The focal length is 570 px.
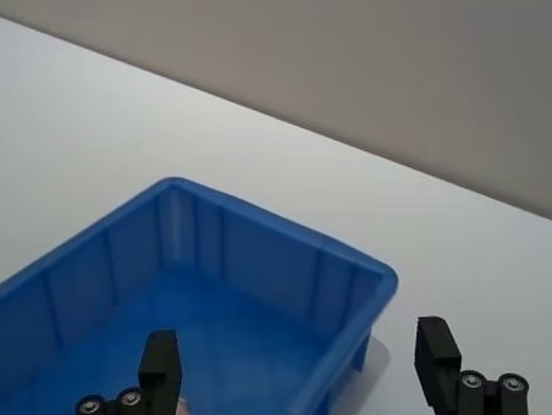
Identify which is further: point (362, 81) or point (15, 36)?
point (15, 36)

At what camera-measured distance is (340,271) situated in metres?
0.350

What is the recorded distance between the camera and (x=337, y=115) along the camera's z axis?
1.966 feet

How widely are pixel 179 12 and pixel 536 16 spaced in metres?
0.387

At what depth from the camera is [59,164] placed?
1.758 feet

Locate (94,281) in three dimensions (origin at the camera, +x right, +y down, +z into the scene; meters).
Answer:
(-0.115, 0.047, 0.360)

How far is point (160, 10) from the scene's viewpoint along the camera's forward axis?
2.191 ft

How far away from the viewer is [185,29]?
660mm

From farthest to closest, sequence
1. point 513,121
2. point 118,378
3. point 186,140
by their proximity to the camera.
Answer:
point 186,140 > point 513,121 > point 118,378

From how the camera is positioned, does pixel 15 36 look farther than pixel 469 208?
Yes

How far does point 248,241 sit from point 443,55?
262 mm

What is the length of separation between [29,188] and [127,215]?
18.5 centimetres

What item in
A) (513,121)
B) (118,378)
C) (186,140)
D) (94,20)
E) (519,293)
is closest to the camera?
(118,378)

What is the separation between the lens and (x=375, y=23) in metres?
0.527

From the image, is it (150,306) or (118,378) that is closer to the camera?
(118,378)

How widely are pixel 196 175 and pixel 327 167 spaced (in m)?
0.129

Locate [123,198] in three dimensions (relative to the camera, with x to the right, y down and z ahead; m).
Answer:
(-0.134, -0.008, 0.501)

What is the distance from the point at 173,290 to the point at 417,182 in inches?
10.51

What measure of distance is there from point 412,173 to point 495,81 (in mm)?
119

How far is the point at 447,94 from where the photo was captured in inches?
20.48

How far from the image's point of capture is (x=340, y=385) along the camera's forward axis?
34.1 centimetres

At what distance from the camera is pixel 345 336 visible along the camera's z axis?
0.294 meters

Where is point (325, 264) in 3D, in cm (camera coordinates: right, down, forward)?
(3.1, 3.5, 35.5)
